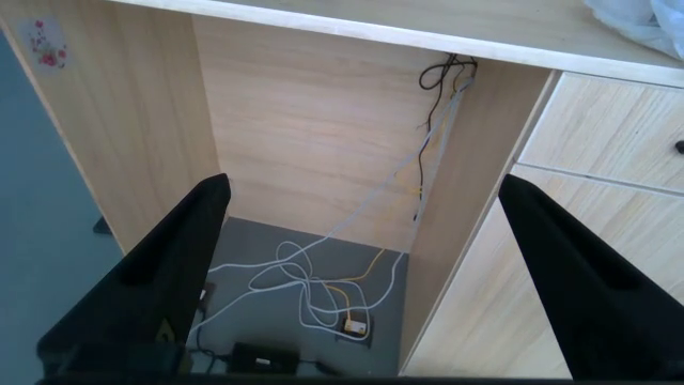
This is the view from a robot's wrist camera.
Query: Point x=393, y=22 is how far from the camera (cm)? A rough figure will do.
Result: 40
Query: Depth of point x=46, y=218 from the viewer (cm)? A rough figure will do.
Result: 139
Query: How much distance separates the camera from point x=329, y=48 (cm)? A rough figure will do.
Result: 87
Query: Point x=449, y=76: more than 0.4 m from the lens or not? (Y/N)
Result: Y.
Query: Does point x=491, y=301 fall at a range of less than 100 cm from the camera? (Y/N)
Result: Y.
